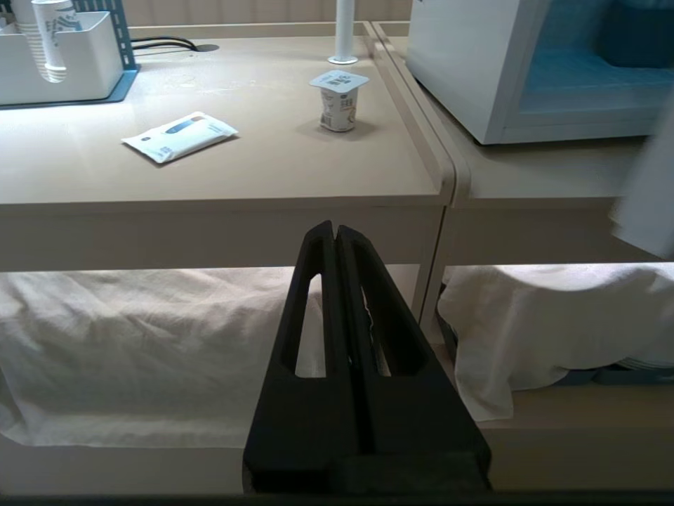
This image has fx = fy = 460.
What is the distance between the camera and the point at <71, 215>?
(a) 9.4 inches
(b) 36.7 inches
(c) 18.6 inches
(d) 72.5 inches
c
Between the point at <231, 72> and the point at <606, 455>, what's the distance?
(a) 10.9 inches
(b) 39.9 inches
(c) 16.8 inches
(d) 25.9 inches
b
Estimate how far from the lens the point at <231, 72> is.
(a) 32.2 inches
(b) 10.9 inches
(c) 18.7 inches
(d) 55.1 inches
a
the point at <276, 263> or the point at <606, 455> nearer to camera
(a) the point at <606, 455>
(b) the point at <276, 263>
b
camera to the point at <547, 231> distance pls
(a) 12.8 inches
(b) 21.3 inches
b
